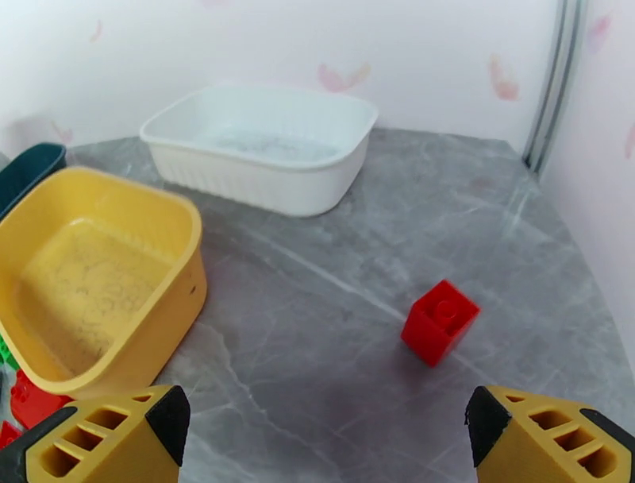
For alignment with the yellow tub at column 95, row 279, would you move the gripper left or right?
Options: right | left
left

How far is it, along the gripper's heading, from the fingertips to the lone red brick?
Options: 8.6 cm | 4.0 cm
8.6 cm

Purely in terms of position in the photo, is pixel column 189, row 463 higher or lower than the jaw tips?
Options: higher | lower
lower

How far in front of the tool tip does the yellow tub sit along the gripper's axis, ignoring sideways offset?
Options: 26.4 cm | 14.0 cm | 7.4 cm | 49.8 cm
14.0 cm

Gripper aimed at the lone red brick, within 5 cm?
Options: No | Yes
No

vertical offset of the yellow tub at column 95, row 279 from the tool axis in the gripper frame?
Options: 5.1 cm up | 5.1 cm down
5.1 cm down

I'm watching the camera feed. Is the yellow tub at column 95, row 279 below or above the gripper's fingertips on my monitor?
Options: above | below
above

